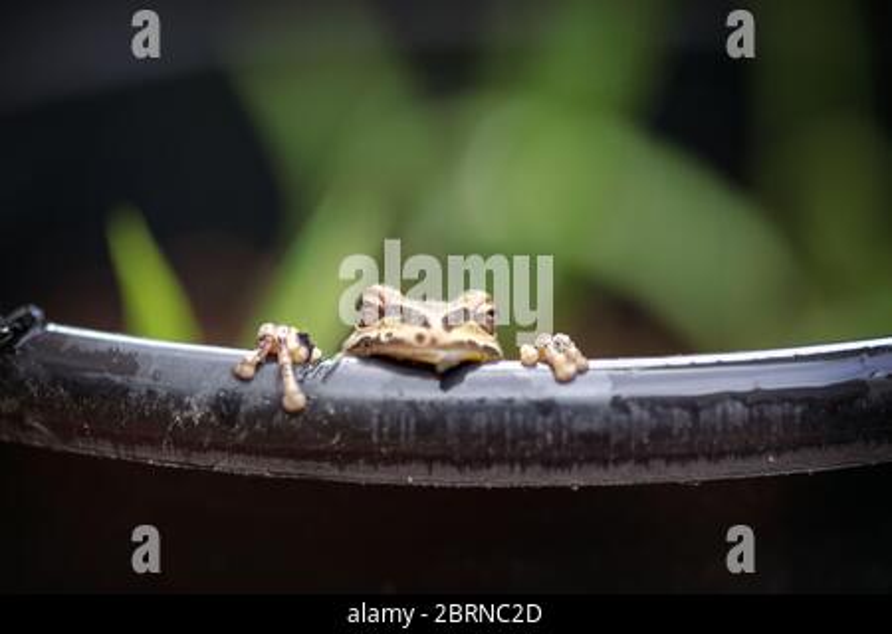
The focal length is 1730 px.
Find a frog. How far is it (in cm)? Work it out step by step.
Pixel: (413, 339)
Edges: (234, 367), (571, 339)
Size in the image = √((571 - 234)² + (367 - 339)²) = 338 px
True size ≈ 3.0 cm
Distance from the camera = focal length × true size / size in the image = 1730 × 3.0 / 338 = 15.4 cm
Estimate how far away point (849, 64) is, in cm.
21.9
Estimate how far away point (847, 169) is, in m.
0.213
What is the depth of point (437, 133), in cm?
21.9
